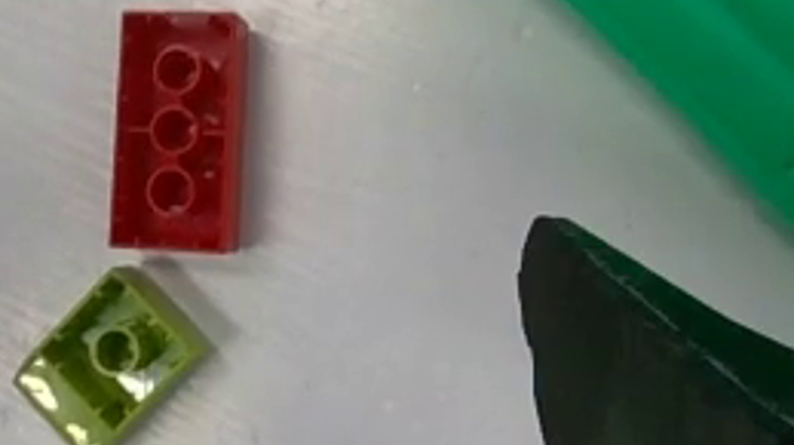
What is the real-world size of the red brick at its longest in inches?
2.5
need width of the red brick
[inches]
1.4
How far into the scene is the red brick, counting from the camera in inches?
13.0
